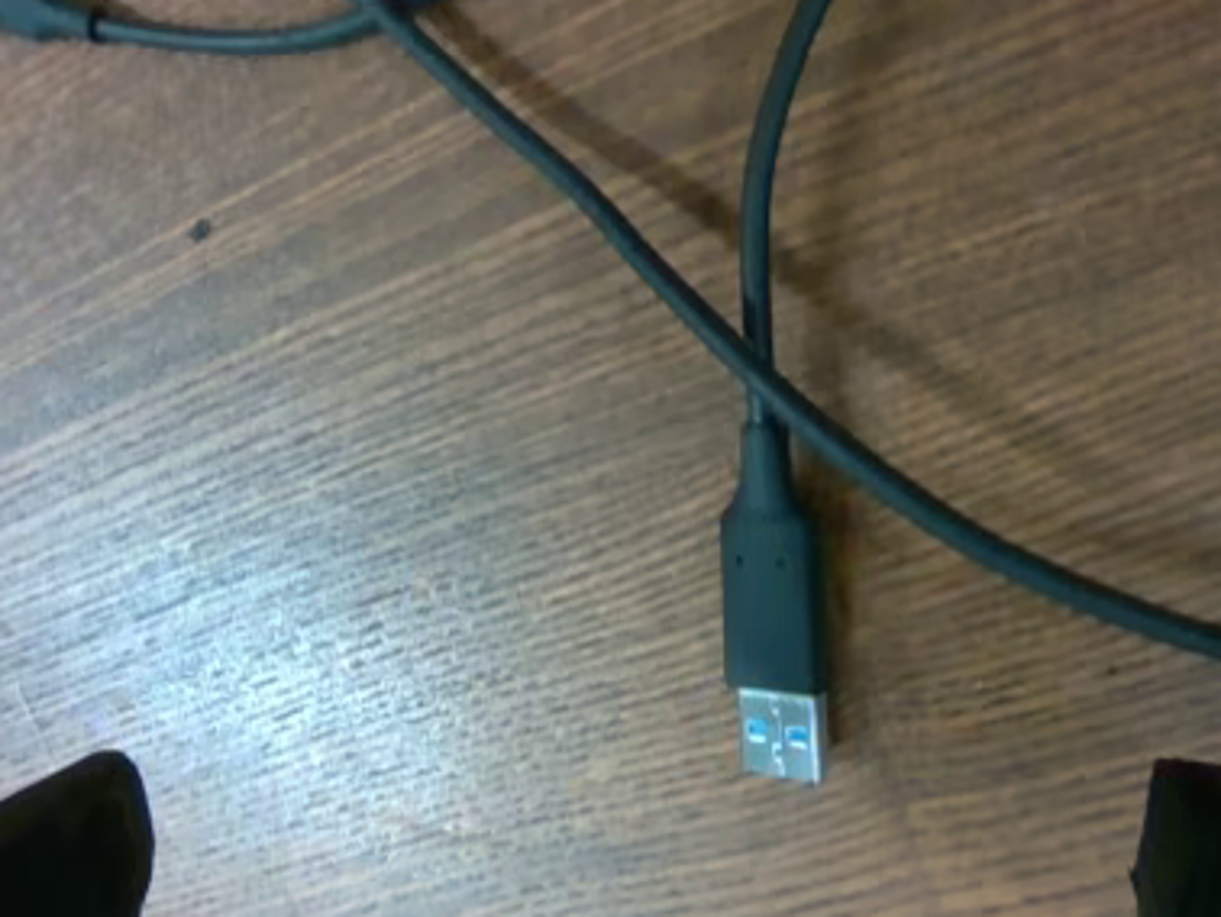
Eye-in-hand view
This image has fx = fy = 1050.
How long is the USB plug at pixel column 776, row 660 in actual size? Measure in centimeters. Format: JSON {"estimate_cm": 4.9}
